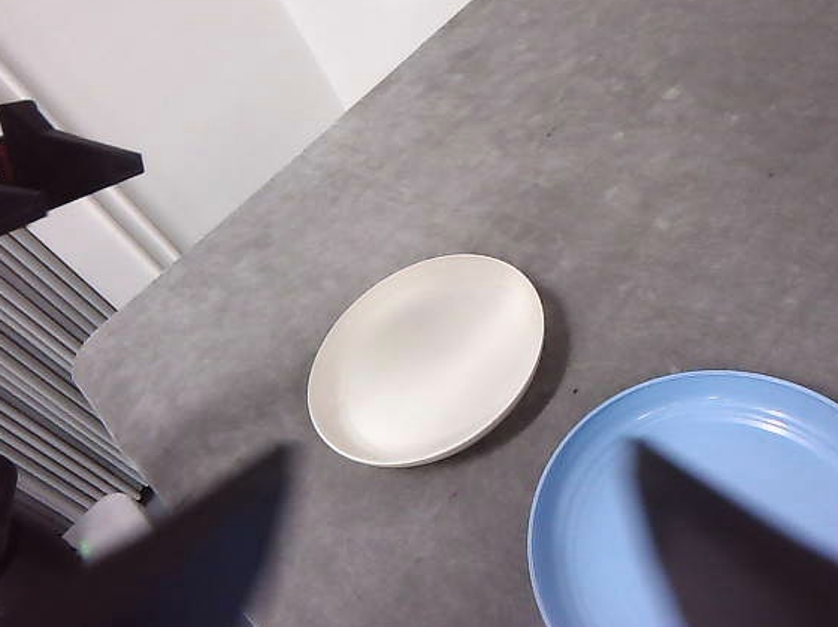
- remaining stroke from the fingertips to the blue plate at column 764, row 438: 23.1 cm
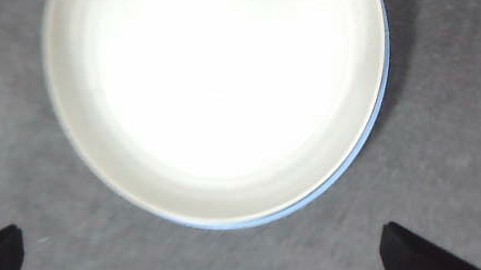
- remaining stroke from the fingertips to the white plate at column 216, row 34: 20.4 cm
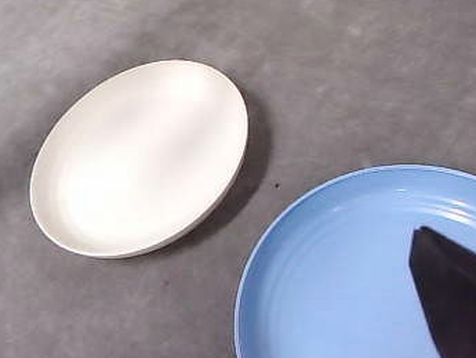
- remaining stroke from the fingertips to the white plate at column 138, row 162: 37.6 cm
